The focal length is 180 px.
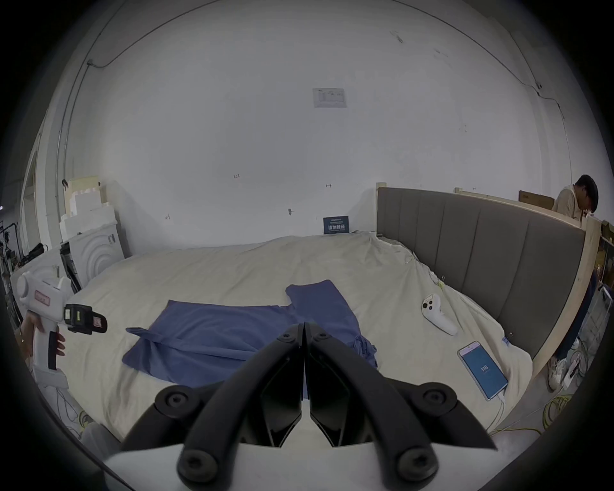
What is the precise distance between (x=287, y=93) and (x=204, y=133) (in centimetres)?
63.9

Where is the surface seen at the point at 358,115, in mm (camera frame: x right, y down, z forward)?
(355, -901, 1013)

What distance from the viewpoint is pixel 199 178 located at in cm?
109.0

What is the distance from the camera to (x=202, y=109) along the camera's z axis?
0.922 m

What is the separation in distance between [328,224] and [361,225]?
9.72 inches

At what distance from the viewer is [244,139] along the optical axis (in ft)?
3.391

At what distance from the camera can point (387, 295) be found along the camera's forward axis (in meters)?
0.497

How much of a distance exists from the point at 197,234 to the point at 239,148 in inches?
27.41

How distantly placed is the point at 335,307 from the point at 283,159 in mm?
989

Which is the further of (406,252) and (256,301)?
(406,252)

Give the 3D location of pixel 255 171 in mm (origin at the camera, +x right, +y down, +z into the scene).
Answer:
(-343, -492, 1110)

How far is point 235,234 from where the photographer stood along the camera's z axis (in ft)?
4.052

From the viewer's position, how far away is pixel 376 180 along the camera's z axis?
1165 millimetres

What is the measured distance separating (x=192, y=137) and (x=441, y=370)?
66.35 inches

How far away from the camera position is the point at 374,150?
1.095 m

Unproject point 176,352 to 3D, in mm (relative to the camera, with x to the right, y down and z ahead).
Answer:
(-329, 268, 328)

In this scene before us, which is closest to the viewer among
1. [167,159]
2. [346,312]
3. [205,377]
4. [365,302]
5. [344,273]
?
[205,377]

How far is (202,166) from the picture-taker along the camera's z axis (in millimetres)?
1066

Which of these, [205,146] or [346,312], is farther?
[205,146]

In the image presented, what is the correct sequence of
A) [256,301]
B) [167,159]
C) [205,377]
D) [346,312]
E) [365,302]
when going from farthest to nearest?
1. [167,159]
2. [256,301]
3. [365,302]
4. [346,312]
5. [205,377]

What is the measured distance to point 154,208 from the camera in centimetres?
112.2

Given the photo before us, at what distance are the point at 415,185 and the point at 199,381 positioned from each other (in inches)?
62.42

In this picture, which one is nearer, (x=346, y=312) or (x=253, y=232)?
(x=346, y=312)
